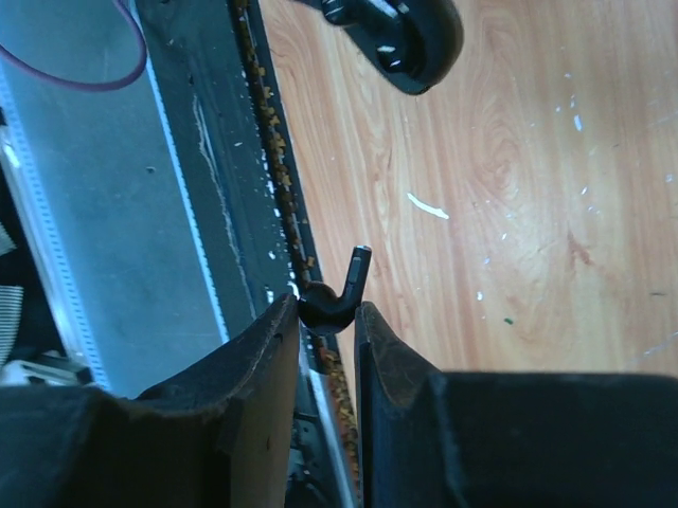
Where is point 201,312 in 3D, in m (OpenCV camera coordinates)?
(-0.155, 0.067, 0.518)

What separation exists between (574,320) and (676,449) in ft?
0.924

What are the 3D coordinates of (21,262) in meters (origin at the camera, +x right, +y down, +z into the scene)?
(-0.617, 0.018, 0.886)

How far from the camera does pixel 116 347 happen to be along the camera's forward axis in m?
0.673

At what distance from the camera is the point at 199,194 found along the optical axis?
18.11 inches

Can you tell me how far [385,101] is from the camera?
316 mm

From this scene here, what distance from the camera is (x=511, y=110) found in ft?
0.884

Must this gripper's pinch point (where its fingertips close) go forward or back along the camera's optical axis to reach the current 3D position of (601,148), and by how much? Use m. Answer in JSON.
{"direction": "forward", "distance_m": 0.098}

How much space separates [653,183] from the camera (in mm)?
238

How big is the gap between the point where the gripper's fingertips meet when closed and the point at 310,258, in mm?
260

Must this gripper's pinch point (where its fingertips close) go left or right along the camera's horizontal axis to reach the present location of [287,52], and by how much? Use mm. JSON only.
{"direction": "left", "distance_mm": 36}

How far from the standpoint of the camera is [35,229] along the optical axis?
0.734 metres

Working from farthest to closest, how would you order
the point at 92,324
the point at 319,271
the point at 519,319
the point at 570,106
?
the point at 92,324
the point at 319,271
the point at 519,319
the point at 570,106

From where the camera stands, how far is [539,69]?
255mm

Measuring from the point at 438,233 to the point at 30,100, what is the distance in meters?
0.609

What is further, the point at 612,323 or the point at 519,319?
the point at 519,319

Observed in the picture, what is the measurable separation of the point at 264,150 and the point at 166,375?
367 millimetres

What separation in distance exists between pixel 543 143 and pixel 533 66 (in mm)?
44

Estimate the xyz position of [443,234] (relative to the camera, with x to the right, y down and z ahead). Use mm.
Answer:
(73, -14, 318)

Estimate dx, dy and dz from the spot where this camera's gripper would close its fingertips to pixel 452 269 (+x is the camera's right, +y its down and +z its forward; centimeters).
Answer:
(8.5, -0.6, 17.2)

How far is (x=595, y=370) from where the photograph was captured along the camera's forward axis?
282mm

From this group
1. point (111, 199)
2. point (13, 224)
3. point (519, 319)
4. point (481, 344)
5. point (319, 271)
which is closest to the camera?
point (519, 319)

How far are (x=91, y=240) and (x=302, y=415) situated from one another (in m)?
0.388

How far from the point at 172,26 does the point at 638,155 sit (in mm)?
393

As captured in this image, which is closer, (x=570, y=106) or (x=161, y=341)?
(x=570, y=106)

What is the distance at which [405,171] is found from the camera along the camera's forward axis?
0.323m
